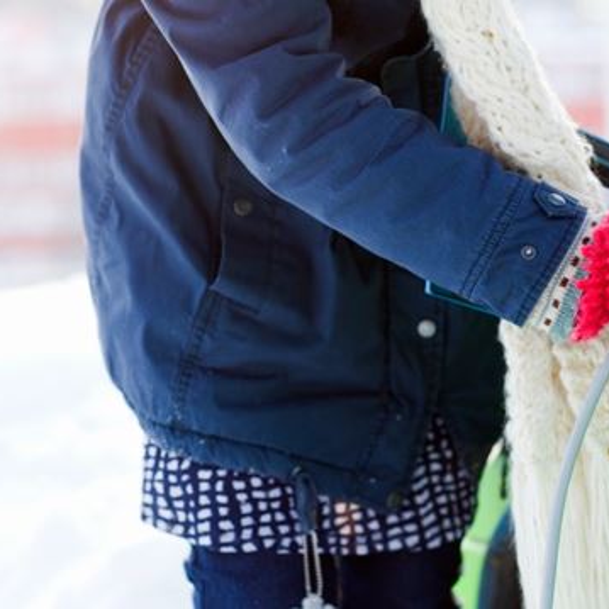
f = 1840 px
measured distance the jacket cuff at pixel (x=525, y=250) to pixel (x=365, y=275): 37 cm.
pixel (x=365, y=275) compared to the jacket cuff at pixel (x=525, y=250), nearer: The jacket cuff at pixel (x=525, y=250).
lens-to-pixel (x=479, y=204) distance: 179 cm.
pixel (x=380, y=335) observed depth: 211 cm.
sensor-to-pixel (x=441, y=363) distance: 214 cm.
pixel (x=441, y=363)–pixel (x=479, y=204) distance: 39 cm.
